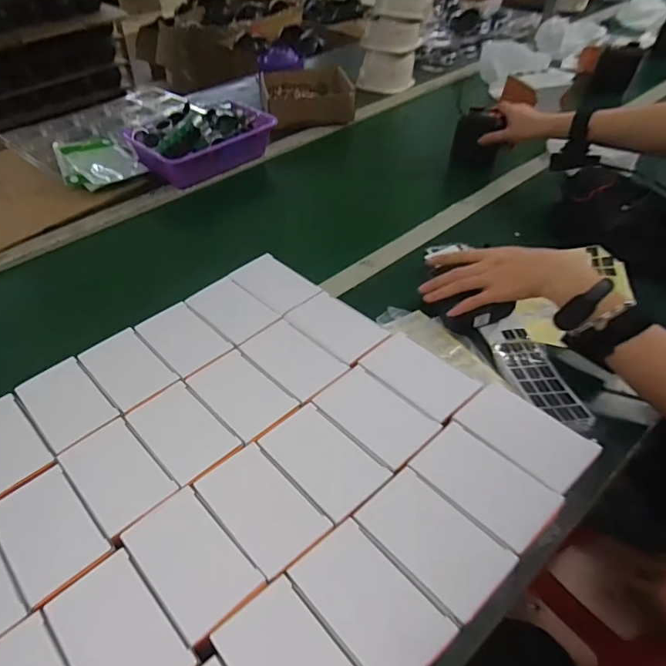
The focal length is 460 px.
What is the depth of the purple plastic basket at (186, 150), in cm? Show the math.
Edges: (146, 168), (269, 114)
Real span ≈ 27.8 cm
Span in the image = √((269 − 146)² + (168 − 114)²) = 134 px
Depth = focal length × real span / span in the image = 460 × 27.8 / 134 = 95.4 cm
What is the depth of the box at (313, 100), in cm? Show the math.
Edges: (261, 96), (356, 96)
Real span ≈ 23.6 cm
Span in the image = 356 − 261 = 95 px
Depth = focal length × real span / span in the image = 460 × 23.6 / 95 = 114.3 cm
